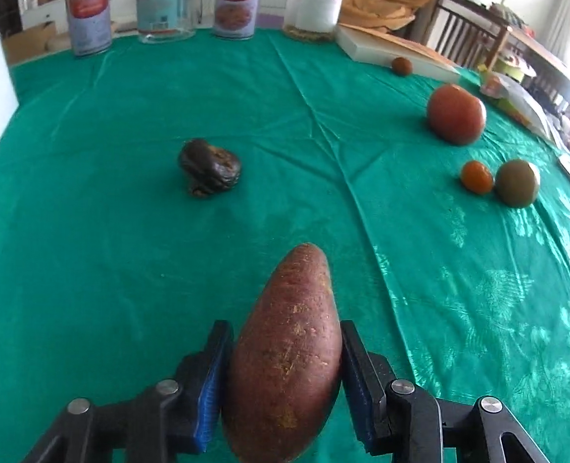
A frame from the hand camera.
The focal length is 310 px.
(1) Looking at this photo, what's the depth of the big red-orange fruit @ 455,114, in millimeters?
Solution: approximately 252 mm
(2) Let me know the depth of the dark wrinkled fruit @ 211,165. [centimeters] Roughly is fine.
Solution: approximately 16 cm
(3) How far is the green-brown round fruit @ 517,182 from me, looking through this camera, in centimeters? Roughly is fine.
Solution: approximately 22 cm
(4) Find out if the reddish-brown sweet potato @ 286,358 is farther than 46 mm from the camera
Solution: yes
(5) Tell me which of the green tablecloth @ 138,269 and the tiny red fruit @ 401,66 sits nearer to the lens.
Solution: the green tablecloth
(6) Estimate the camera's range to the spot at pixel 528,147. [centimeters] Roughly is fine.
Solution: approximately 35 cm
